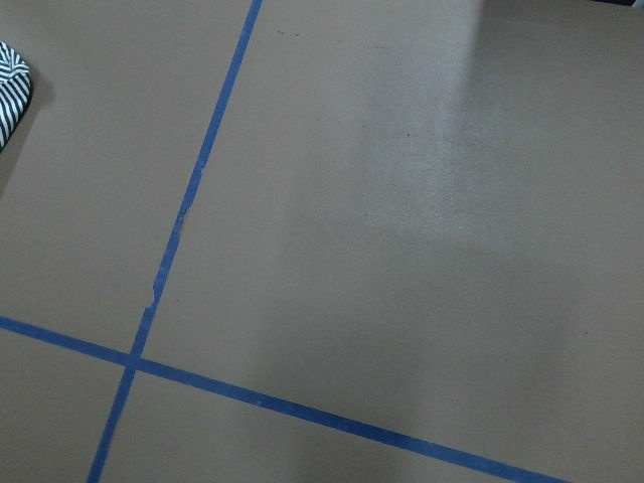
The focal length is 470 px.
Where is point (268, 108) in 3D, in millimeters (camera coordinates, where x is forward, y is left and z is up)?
(426, 50, 121)

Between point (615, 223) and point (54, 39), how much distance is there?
0.55m

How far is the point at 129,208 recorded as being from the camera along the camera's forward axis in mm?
419

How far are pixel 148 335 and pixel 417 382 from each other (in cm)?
22.3

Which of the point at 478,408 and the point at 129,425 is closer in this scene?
the point at 478,408

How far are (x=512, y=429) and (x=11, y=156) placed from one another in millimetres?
503

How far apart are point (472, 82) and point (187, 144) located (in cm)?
26.1

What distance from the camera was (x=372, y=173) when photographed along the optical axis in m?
0.40

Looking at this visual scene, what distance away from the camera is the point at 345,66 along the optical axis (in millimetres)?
427

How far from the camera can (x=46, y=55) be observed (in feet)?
1.54

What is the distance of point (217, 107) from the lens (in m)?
0.43

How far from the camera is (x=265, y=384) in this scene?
0.37 metres

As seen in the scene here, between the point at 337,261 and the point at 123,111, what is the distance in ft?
0.83

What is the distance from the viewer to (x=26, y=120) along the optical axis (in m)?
0.46

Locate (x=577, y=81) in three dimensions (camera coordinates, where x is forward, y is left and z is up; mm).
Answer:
(398, -218, 137)

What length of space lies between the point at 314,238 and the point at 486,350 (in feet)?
0.53

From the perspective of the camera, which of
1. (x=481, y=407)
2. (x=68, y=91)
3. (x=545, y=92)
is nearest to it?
(x=481, y=407)

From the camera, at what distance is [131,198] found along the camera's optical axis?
1.381ft

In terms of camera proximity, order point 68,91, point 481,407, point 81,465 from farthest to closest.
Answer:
point 68,91, point 81,465, point 481,407

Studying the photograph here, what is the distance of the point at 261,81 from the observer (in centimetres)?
43.3

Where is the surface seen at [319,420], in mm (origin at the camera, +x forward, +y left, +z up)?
(358, 3, -139)

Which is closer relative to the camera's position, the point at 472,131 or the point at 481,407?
the point at 481,407

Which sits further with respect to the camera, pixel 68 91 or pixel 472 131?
pixel 68 91
